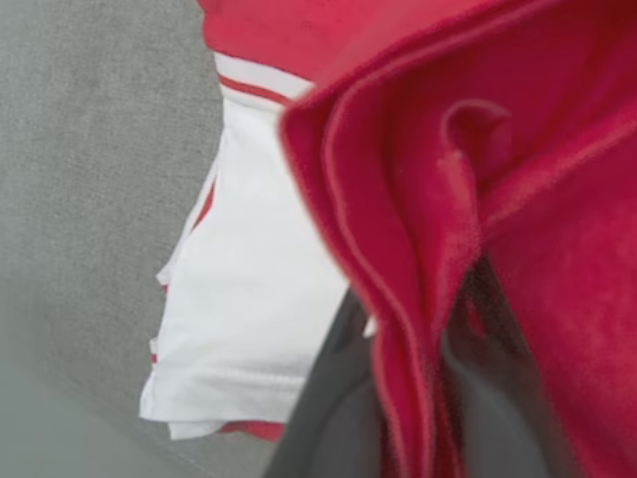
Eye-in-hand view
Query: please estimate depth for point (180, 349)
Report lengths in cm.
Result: Approx. 23.2 centimeters
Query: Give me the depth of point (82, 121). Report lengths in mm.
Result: Approx. 328 millimeters
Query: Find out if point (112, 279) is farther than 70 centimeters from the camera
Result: No
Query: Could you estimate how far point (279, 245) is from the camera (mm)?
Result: Approx. 215 millimeters
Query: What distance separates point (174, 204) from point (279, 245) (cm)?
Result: Approx. 7.5 centimeters
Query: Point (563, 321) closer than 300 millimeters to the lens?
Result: Yes
